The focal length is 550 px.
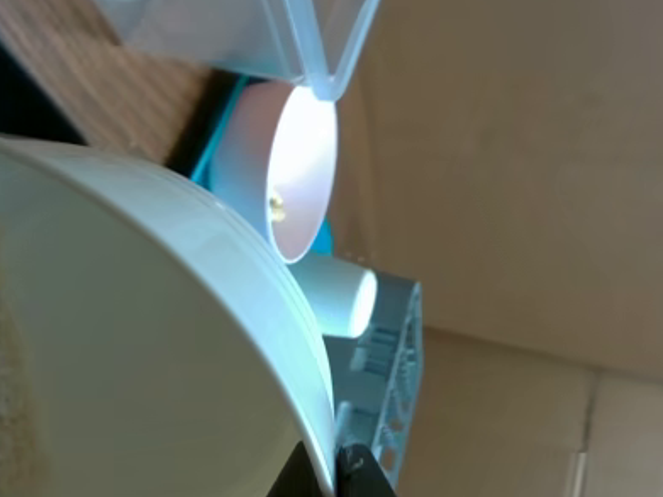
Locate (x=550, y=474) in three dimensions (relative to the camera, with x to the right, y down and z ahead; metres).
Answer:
(0.450, 0.464, 1.108)

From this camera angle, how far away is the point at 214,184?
0.319 m

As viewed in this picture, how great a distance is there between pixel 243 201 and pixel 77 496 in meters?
0.206

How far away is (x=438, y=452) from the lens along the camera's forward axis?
3.784 feet

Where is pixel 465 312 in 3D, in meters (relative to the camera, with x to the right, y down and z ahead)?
(0.279, 0.135, 1.144)

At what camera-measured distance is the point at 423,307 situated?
46.87 inches

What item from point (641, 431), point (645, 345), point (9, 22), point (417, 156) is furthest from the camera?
point (641, 431)

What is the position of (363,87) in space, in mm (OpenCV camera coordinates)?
(37, -186, 645)

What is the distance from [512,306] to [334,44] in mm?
912

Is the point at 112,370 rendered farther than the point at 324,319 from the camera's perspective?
No

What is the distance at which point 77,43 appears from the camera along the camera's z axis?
8.63 inches

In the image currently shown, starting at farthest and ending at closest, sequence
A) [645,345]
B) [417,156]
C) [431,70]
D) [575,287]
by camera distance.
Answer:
[645,345] → [575,287] → [417,156] → [431,70]

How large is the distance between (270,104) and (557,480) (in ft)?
3.569

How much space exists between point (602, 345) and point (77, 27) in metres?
1.112

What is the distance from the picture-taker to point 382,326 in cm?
64.0

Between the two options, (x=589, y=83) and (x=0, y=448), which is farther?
(x=589, y=83)

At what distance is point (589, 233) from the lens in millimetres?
772

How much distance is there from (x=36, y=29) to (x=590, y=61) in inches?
19.44

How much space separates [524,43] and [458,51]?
2.59 inches

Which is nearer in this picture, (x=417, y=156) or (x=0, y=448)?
(x=0, y=448)

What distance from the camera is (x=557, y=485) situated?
1096mm

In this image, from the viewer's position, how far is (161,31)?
0.743ft

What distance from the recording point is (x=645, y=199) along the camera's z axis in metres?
0.673
